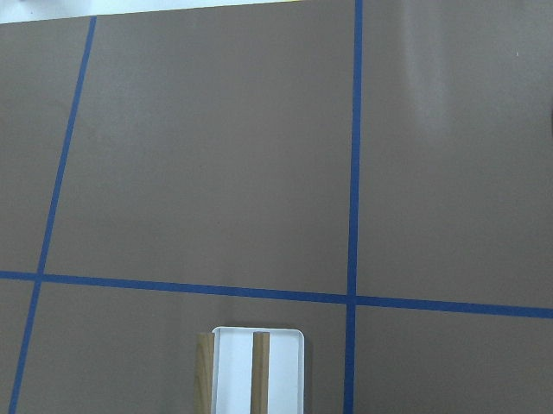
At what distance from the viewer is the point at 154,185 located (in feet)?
1.727

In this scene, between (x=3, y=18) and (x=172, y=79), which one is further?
(x=3, y=18)

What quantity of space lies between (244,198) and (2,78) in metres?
0.446

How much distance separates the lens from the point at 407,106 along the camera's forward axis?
0.490 metres

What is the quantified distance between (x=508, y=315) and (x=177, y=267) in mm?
372

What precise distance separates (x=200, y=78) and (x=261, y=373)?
15.51 inches

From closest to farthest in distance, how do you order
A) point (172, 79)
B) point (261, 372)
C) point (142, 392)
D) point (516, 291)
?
point (261, 372) → point (516, 291) → point (142, 392) → point (172, 79)

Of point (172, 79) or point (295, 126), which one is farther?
point (172, 79)

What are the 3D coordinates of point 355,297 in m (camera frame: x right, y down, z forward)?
(0.087, 0.098, 0.447)

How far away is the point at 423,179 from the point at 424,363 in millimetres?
201

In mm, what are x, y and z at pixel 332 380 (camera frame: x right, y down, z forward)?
(59, 184, 431)

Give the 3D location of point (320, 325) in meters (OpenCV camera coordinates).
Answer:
(0.049, 0.129, 0.447)

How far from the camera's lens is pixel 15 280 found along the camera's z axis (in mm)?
530

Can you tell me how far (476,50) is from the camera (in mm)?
492

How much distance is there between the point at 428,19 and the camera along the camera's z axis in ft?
1.685

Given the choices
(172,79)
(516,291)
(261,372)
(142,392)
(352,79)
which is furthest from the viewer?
(172,79)

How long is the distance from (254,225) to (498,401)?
31.5 cm

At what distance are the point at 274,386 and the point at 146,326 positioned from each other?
0.169 meters

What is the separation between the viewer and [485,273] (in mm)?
429

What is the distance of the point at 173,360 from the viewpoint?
46.7cm

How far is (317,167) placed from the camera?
49.2 cm

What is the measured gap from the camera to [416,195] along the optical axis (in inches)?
18.20

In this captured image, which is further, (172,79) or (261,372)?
(172,79)
